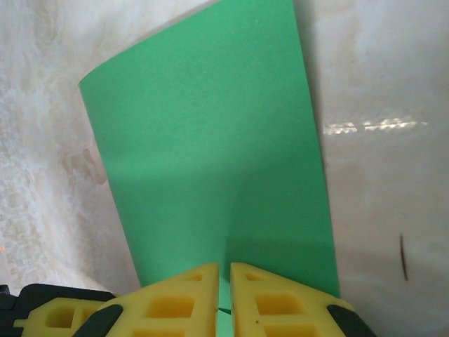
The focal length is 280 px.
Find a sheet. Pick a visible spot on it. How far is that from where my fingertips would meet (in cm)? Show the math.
Where the fingertips would meet: at (226, 275), depth ≈ 9.3 cm
Sheet: at (211, 155), depth ≈ 8.9 cm
Ahead = object depth - fingertip depth = 8.9 - 9.3 = -0.4 cm
Right of the fingertips ≈ -0.5 cm
Down from the fingertips ≈ -4.0 cm
Straight-line distance = sqrt(ahead^2 + right^2 + down^2) = sqrt((-0.4)^2 + (-0.5)^2 + (-4.0)^2) = 4.1 cm
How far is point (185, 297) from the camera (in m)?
0.070
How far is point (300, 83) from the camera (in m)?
0.066
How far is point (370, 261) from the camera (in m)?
0.064
